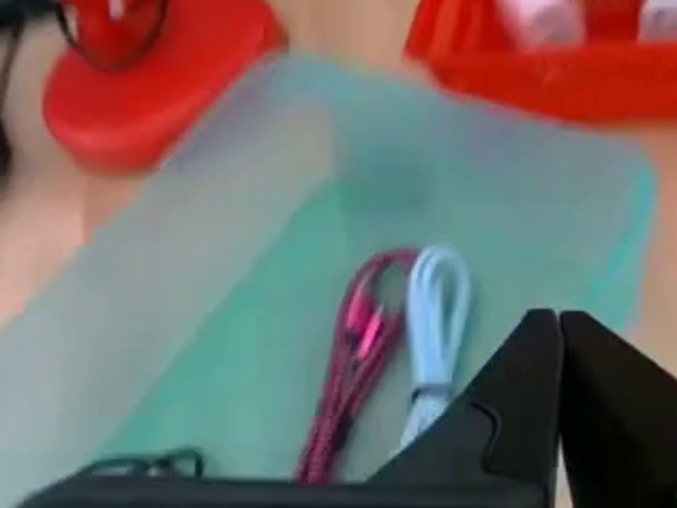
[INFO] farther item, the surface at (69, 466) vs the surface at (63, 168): the surface at (63, 168)
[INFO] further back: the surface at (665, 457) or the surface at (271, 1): the surface at (271, 1)
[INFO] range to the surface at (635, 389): 7 centimetres
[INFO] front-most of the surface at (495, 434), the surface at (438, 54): the surface at (495, 434)
